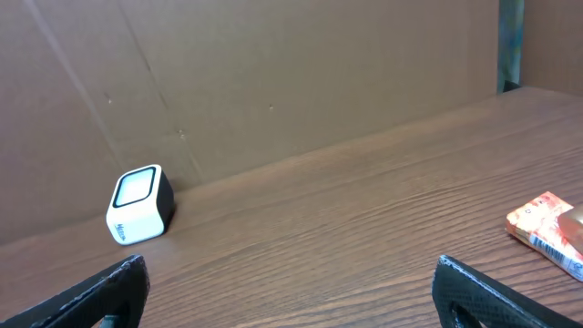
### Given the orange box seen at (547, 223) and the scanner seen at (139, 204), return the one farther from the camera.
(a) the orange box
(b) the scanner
b

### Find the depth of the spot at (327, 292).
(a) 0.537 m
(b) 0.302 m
b

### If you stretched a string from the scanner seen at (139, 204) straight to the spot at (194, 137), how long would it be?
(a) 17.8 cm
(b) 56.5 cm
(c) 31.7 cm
a

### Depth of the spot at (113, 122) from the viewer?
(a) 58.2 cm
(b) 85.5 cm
a

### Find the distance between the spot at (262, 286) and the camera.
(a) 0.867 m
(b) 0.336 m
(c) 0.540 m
b

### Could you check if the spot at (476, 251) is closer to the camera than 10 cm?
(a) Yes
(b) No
b

